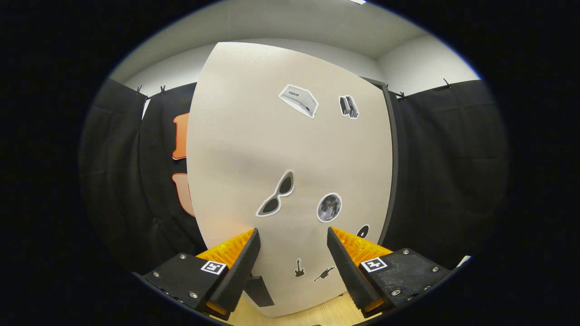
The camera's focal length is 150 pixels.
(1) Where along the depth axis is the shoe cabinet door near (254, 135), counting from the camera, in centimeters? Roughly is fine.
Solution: It's about 14 cm away.
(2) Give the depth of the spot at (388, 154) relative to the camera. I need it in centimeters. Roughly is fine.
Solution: It's roughly 26 cm from the lens.
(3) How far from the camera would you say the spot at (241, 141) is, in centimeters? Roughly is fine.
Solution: The camera is 13 cm from the spot at (241, 141).
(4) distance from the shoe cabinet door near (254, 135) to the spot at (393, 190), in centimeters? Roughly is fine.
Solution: The distance is about 32 cm.
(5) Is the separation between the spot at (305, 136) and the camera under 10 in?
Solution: yes
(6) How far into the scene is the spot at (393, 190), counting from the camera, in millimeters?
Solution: The depth is 282 mm.
